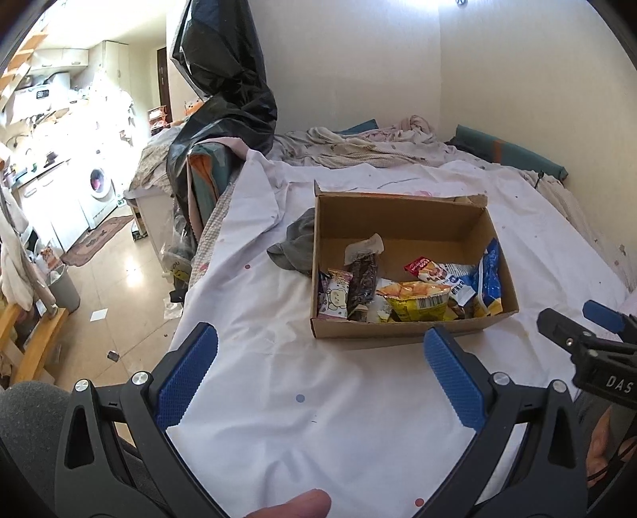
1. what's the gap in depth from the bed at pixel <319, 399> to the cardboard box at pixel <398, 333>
3.9 centimetres.
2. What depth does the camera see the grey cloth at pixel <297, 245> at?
45.8 centimetres.
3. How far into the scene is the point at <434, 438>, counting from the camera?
19.8 centimetres.
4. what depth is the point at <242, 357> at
29.1 centimetres.
